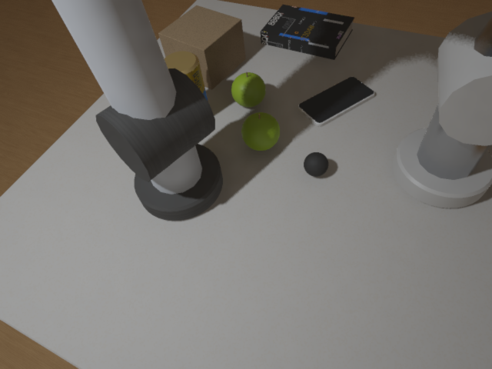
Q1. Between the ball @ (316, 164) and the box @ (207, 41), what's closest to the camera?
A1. the ball

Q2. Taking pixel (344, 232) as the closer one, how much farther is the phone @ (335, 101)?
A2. roughly 15.3 cm

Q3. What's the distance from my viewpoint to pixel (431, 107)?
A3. roughly 67.4 cm

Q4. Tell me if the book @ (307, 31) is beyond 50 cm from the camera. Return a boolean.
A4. true

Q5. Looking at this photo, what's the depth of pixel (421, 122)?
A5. roughly 65.4 cm

